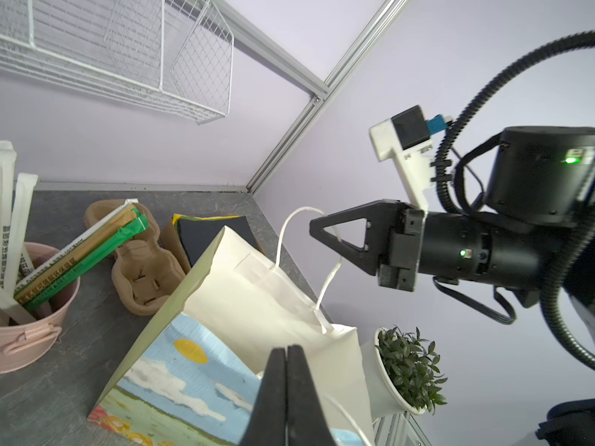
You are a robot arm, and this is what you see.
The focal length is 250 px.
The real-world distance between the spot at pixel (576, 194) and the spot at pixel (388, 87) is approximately 608 mm.
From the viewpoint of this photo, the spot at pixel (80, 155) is 450 mm away.
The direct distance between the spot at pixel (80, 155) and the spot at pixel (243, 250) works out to 412 mm.
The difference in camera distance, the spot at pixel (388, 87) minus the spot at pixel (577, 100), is 155 mm.
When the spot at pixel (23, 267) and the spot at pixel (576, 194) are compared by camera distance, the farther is the spot at pixel (23, 267).
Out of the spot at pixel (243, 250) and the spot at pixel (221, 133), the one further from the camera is the spot at pixel (221, 133).
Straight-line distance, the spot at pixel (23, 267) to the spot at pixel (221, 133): 475 mm.
